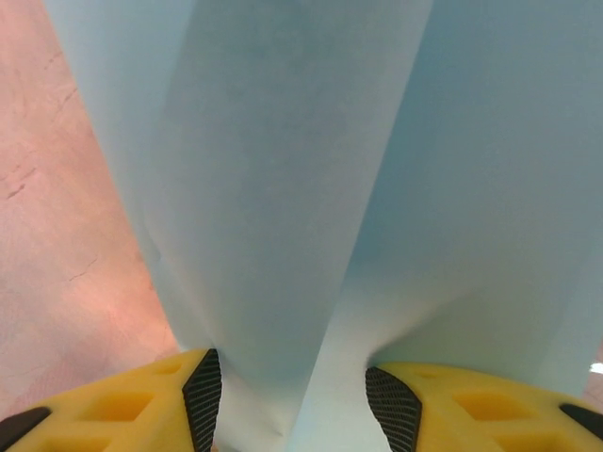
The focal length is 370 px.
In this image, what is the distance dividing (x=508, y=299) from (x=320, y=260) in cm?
3.4

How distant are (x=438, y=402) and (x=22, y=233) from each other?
3.71 inches

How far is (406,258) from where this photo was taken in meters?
0.067

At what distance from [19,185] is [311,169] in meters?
0.062

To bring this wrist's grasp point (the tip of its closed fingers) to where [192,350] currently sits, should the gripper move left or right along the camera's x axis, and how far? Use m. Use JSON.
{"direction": "left", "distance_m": 0.026}

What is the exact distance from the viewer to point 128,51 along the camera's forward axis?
6.4 cm

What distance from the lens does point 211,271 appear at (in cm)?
8.1

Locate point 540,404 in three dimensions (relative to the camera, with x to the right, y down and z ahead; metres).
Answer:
(0.041, 0.030, 0.061)

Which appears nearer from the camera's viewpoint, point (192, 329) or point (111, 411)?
point (111, 411)

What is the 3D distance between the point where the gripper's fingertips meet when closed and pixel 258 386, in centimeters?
1.3

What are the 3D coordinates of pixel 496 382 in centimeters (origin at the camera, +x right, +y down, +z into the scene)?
(3.7, 2.9, 6.9)

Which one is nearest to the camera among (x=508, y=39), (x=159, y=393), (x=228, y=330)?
(x=508, y=39)

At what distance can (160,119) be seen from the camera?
0.068 m

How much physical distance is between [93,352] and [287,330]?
60 mm

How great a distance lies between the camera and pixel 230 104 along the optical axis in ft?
0.205

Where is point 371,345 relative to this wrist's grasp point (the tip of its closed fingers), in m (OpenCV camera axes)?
(0.014, -0.010, -0.014)

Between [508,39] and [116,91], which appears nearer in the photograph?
[508,39]

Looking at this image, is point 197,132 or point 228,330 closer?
point 197,132

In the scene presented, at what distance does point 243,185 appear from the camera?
69 millimetres

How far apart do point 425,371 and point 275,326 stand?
33mm

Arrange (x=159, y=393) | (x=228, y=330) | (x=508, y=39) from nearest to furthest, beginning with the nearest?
(x=508, y=39) → (x=159, y=393) → (x=228, y=330)

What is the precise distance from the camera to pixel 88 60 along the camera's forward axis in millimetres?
67

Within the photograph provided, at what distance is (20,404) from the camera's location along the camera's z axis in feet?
0.450

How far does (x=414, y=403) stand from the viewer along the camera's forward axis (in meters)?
0.070

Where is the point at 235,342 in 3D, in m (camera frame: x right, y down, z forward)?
(-0.015, 0.028, 0.089)

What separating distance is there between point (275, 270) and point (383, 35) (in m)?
0.047
